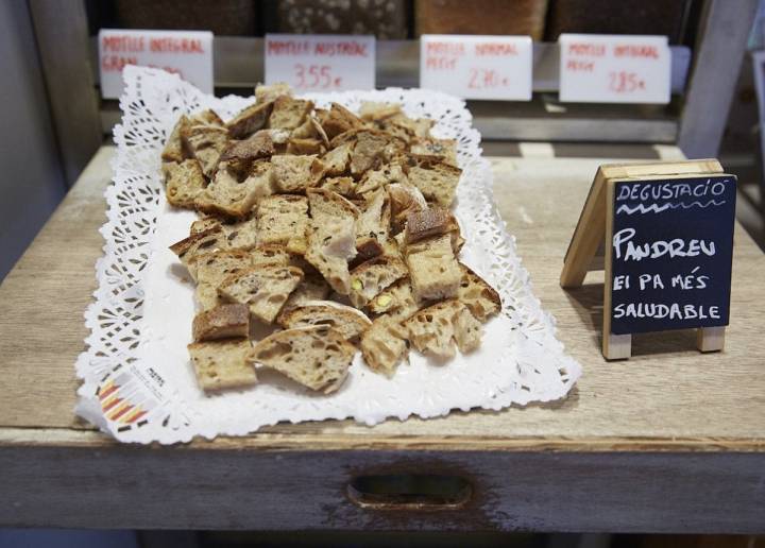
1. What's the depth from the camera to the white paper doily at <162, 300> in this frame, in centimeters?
I'd say 74.1cm.
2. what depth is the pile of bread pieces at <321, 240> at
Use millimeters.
It's roughly 744mm from the lens.
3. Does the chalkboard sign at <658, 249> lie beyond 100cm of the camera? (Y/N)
N
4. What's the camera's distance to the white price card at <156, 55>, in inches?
Around 36.4in.
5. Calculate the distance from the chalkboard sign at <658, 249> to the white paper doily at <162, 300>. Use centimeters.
Around 33.9cm, point to point.
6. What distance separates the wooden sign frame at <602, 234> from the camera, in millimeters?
Estimated at 750mm.
